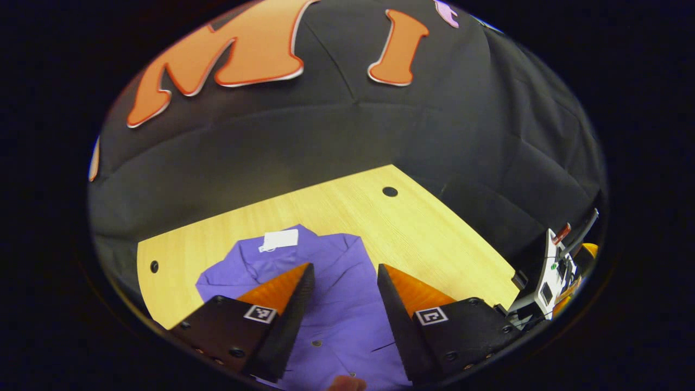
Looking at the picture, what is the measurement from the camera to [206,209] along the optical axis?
38.5 cm

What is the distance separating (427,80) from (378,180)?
0.447 metres

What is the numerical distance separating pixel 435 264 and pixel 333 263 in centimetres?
26.2

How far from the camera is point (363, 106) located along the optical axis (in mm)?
367

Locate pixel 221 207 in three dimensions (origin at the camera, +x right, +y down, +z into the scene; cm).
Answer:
(-37.3, 2.3, 42.1)

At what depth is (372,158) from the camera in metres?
0.605

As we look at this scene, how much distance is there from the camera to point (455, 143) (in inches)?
23.00

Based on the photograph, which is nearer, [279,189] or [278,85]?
[278,85]

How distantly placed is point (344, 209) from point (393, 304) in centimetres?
43.5

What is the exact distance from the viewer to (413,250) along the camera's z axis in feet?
1.364

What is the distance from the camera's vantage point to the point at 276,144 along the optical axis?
0.352m

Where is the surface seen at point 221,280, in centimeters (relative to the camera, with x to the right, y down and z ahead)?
(-30.9, 22.5, 30.4)

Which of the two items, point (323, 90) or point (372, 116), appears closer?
point (323, 90)

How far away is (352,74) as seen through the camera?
0.275m

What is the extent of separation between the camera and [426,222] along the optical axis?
48.9 centimetres

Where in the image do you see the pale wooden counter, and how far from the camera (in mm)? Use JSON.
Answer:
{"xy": [434, 244], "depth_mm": 429}

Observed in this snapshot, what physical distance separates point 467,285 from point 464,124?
2.132ft

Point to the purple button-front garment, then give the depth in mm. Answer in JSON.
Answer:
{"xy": [330, 303], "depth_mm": 299}

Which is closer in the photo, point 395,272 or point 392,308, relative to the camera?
point 392,308
